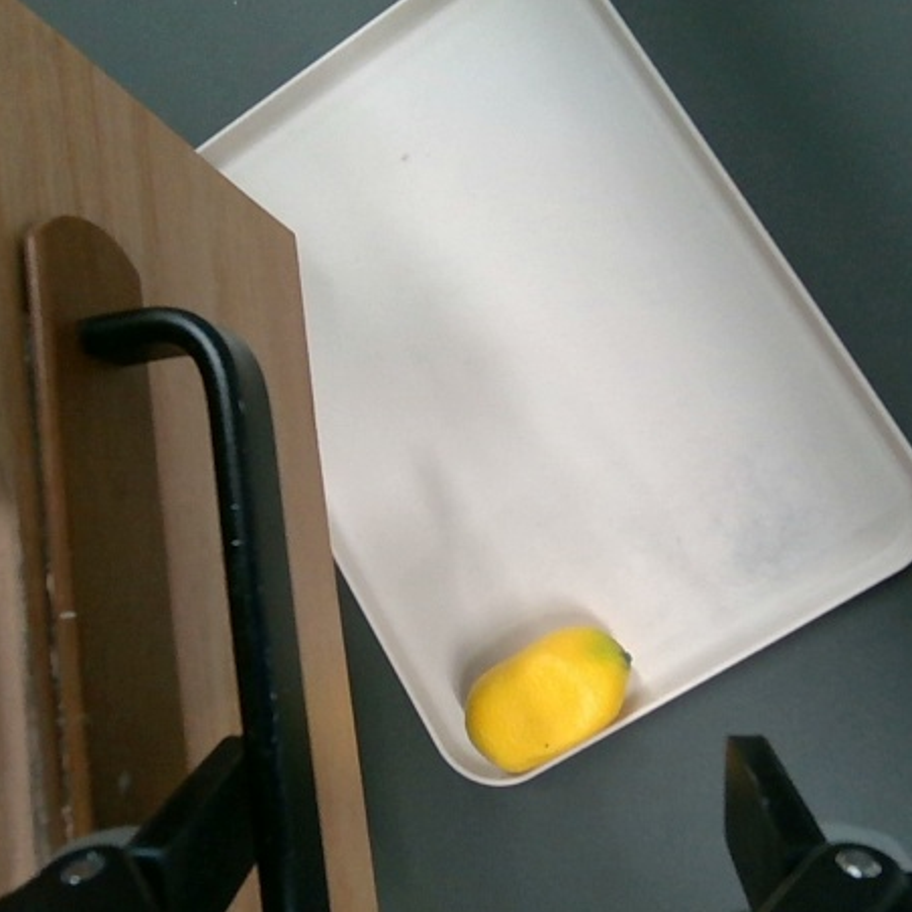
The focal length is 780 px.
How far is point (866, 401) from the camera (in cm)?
36.4
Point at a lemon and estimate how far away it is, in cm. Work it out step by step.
Pixel: (544, 700)
Opposite edges: (474, 742), (625, 652)
Size in pixels = √((625 − 474)² + (742 − 652)²) = 176 px
Actual size ≈ 8.1 cm
Distance = focal length × actual size / size in pixels = 780 × 8.1 / 176 = 35.9 cm
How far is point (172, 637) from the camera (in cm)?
16.4
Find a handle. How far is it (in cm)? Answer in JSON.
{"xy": [255, 583], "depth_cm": 13.6}
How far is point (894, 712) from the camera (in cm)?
36.1
